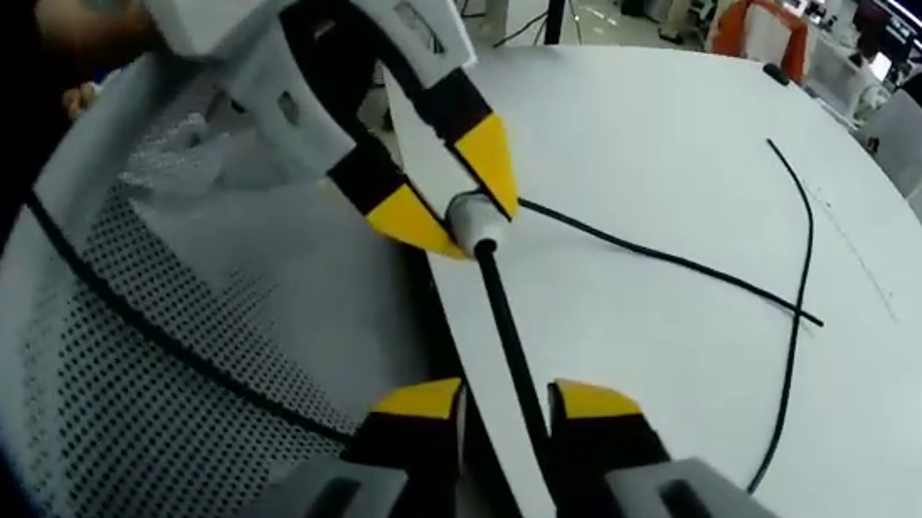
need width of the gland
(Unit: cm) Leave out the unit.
2.0
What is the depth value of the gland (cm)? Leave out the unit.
13.6
